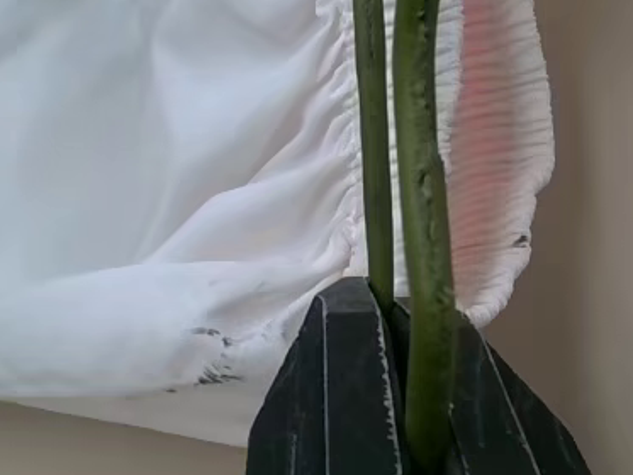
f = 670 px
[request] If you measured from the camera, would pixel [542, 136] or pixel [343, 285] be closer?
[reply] pixel [343, 285]
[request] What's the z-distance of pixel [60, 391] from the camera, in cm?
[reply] roughly 18 centimetres
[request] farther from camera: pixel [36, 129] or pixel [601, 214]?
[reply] pixel [36, 129]
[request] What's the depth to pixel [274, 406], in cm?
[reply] roughly 7 centimetres
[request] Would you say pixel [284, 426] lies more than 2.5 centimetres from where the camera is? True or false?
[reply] true
